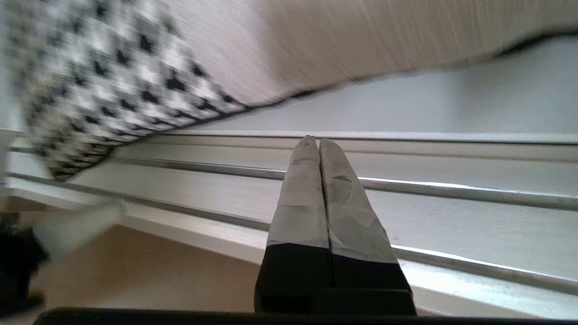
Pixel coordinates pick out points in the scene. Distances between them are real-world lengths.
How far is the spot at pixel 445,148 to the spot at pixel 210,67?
~152mm
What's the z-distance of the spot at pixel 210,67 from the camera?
~167mm
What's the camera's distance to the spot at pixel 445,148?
~183mm
